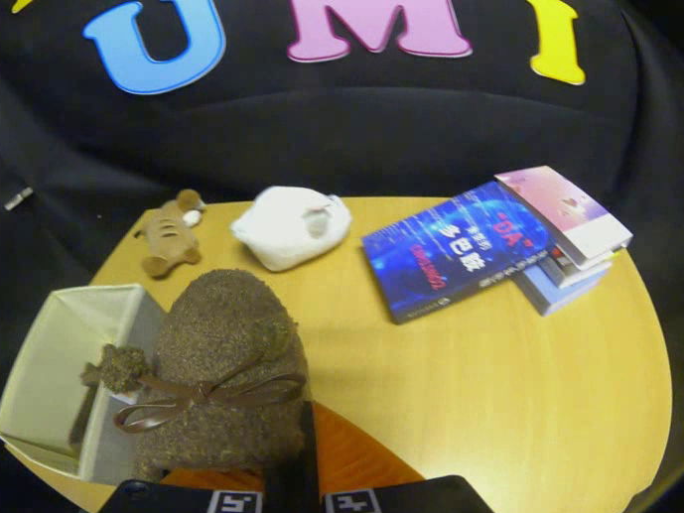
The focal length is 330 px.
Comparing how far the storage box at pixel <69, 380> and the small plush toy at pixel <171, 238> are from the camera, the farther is the small plush toy.
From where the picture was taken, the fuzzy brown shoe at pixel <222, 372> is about 12.2 centimetres away.
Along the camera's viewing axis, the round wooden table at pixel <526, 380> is 34.9 centimetres out.
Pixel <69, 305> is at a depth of 35.5 centimetres.
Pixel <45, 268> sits 72.8 centimetres from the camera.
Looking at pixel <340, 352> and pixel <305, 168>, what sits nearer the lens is pixel <340, 352>.
